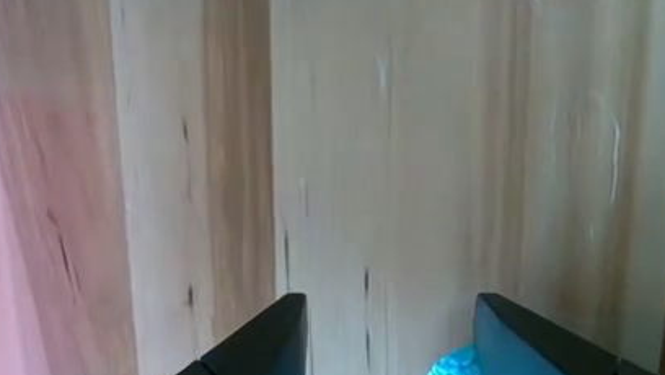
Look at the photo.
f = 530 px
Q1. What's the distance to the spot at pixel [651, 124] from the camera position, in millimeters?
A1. Looks like 100 mm.

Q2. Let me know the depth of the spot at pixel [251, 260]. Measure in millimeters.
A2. 134 mm, roughly.

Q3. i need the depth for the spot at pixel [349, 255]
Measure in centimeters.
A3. The camera is 12.5 cm from the spot at pixel [349, 255].

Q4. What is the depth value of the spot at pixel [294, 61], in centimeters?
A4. I'd say 12.3 cm.

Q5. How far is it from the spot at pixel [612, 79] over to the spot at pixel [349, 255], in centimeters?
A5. ~6.7 cm

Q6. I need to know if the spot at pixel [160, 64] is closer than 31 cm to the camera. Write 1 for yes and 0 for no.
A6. 1

